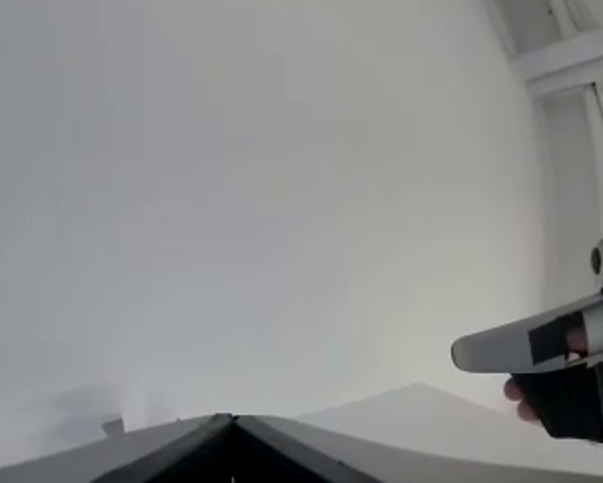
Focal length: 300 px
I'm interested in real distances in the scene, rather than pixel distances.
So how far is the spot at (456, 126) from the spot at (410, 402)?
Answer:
0.784 m.
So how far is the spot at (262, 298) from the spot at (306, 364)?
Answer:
0.165 m.
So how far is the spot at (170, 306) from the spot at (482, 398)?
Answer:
1.142 m.
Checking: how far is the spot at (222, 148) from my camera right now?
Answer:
0.479 m.
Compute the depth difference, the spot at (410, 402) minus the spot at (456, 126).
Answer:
-0.258 m.
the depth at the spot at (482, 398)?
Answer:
0.988 m.
